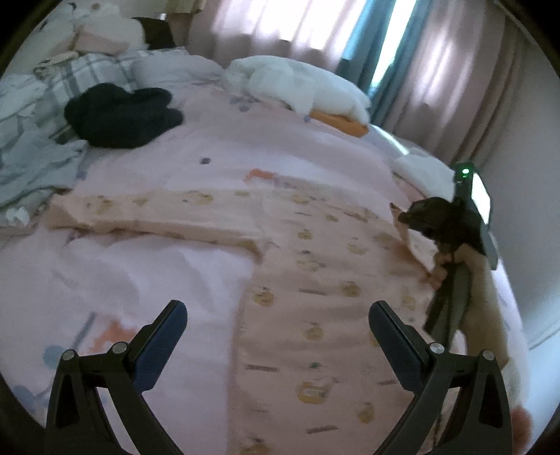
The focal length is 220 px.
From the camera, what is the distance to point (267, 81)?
1.636 ft

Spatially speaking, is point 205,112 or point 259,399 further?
point 205,112

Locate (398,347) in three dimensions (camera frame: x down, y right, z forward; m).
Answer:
(0.044, 0.048, 0.072)

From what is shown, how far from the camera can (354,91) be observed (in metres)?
0.62

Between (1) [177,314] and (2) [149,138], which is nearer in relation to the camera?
(1) [177,314]

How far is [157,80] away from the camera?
501mm

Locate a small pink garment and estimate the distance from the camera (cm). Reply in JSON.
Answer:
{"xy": [315, 245], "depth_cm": 31.9}

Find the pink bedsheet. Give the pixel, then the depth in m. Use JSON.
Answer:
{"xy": [157, 263], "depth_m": 0.221}

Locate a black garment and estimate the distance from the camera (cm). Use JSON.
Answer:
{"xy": [119, 115], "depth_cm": 32.4}

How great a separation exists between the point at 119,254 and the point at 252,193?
23.4 cm

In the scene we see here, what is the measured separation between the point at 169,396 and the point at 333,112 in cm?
79.3

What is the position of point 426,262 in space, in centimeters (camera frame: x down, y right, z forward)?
(4.5, 29.7, 36.5)

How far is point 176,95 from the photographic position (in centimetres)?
53.4

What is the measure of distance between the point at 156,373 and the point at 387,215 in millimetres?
504

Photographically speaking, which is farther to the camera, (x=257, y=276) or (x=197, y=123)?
(x=197, y=123)

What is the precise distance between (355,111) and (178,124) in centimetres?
58.5

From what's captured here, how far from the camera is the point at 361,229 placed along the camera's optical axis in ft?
1.26

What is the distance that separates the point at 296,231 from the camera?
0.33m

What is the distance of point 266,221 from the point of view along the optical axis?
32.4 cm

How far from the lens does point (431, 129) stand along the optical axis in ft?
3.34
